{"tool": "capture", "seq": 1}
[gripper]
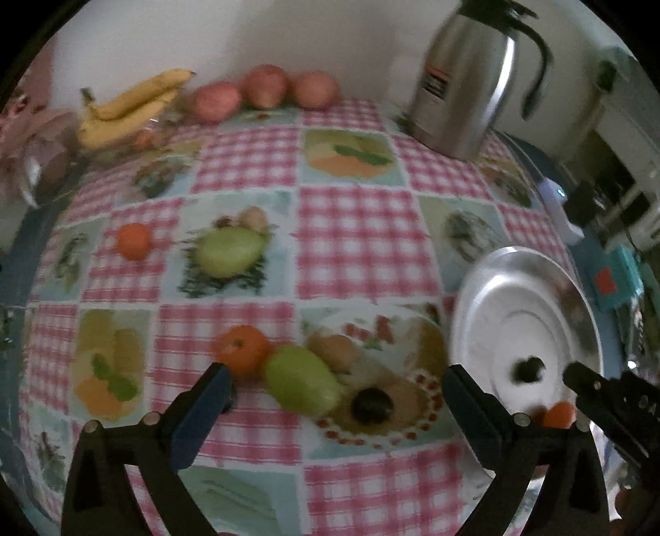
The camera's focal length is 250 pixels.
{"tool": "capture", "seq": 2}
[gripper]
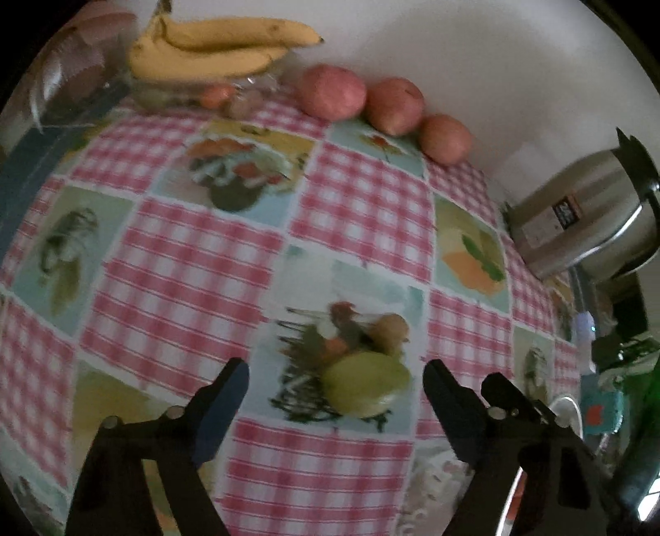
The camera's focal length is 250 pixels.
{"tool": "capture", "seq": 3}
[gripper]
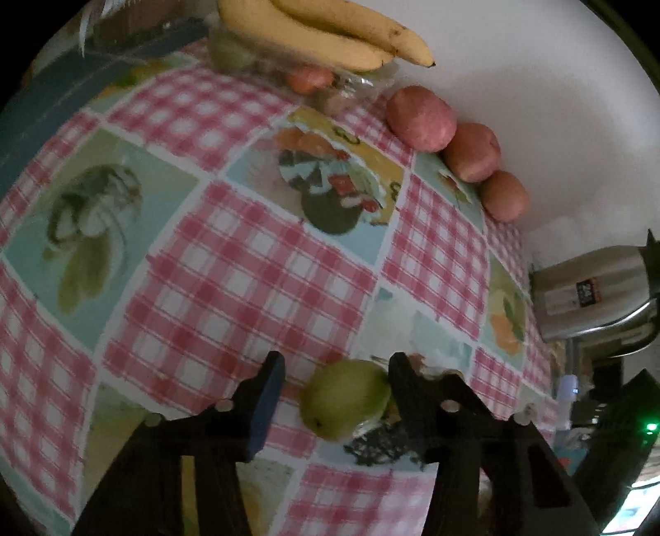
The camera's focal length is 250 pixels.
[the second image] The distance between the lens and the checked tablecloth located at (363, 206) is 0.21 m.
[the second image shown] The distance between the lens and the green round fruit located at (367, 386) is 0.12 m.
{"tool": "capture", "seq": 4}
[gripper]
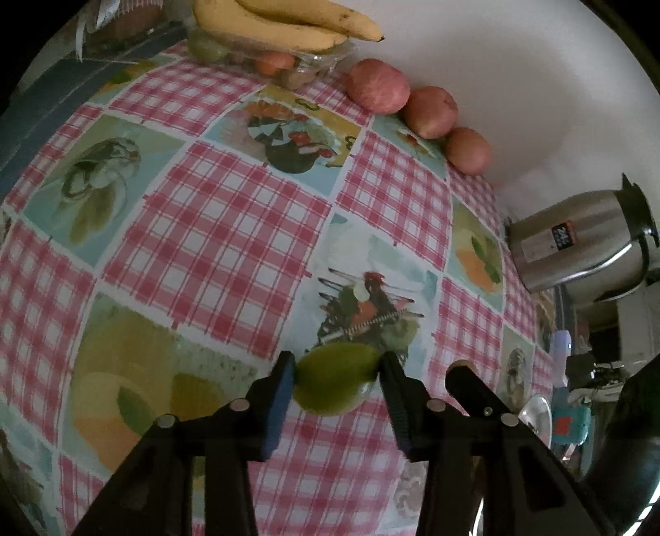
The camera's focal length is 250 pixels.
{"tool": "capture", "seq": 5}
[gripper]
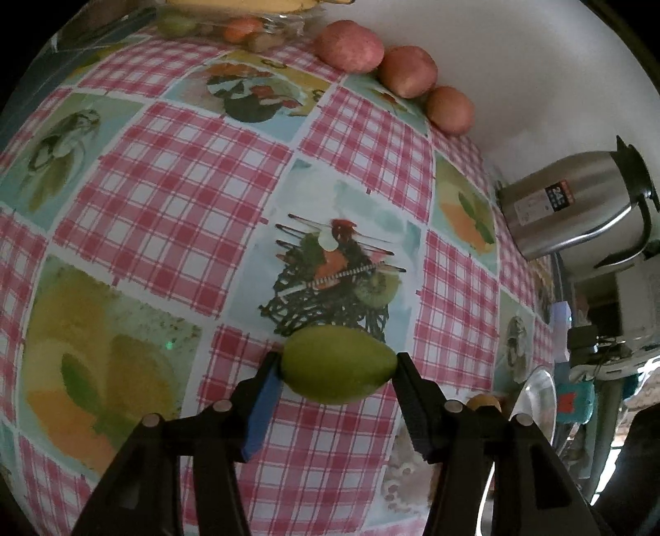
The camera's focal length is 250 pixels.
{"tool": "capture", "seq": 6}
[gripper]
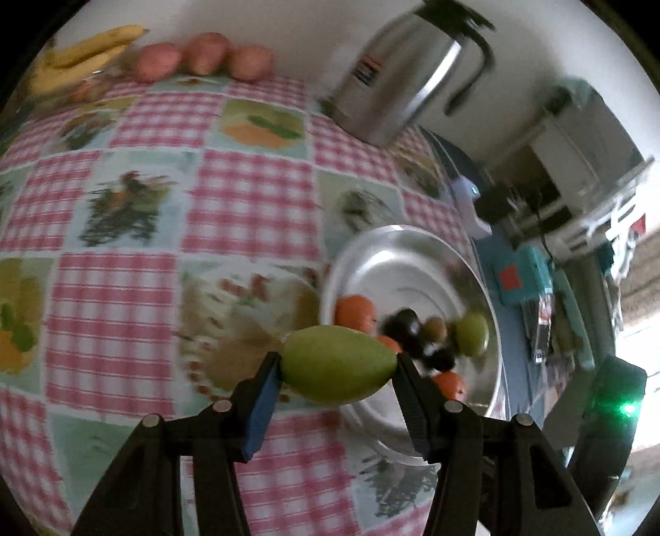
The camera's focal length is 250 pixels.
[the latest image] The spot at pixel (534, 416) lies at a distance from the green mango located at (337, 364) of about 0.47 m.
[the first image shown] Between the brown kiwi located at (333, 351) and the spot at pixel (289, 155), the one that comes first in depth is the brown kiwi located at (333, 351).
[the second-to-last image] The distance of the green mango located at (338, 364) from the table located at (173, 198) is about 0.12 m.
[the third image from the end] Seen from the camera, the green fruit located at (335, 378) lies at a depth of 0.10 m.
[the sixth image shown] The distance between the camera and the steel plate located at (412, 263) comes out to 0.27 m.
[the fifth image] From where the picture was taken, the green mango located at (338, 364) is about 0.10 m away.
